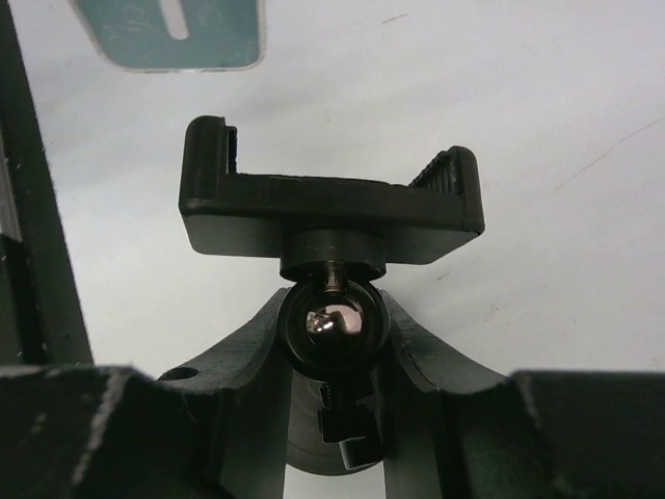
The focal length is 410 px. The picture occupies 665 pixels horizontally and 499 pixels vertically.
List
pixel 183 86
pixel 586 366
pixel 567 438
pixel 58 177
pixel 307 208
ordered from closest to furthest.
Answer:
pixel 567 438, pixel 307 208, pixel 586 366, pixel 58 177, pixel 183 86

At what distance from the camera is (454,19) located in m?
0.367

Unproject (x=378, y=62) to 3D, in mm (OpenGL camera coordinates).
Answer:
(36, 164, -351)

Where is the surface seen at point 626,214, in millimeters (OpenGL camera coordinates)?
(217, 28, -302)

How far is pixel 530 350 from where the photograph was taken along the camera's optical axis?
270mm

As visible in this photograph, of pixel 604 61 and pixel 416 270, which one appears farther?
pixel 604 61

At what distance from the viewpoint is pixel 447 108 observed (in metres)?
0.335

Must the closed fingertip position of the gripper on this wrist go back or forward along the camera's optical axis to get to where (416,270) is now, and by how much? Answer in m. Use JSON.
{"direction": "forward", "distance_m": 0.139}

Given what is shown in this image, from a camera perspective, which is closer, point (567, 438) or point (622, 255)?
point (567, 438)

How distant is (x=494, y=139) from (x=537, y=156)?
3.6cm

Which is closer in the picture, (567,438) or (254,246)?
(567,438)

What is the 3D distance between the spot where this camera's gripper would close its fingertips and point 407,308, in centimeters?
14.2

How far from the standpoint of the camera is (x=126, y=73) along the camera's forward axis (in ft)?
1.143

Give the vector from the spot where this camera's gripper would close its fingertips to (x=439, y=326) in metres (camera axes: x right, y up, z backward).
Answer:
(0.070, -0.034, -0.126)

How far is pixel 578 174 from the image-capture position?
314 mm

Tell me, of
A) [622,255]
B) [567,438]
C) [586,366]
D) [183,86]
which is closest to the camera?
[567,438]

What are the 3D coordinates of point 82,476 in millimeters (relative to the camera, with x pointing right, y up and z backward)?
(-19, -17, -30)

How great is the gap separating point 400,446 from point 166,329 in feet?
0.910

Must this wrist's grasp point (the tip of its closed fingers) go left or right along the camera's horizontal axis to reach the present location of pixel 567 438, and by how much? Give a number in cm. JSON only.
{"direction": "right", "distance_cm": 1.9}

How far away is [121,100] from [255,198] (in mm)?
312

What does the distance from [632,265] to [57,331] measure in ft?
1.336

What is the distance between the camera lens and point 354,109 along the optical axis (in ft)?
1.099

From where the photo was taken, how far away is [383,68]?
34.9 centimetres

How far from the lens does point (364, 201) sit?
0.346 ft

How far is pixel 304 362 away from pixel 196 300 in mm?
221

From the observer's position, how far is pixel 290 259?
108mm

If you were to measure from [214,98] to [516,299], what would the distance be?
0.938ft
